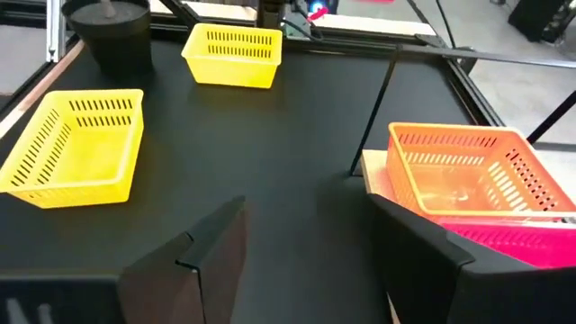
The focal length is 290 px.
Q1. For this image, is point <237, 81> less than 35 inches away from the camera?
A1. Yes

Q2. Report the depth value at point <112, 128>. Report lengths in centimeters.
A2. 39.8 centimeters

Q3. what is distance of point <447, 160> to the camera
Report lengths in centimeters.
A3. 34.6 centimeters

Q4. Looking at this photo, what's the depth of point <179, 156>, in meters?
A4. 0.386 meters

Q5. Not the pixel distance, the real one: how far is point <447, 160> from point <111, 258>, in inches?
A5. 15.1 inches

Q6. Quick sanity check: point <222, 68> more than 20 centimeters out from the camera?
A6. Yes

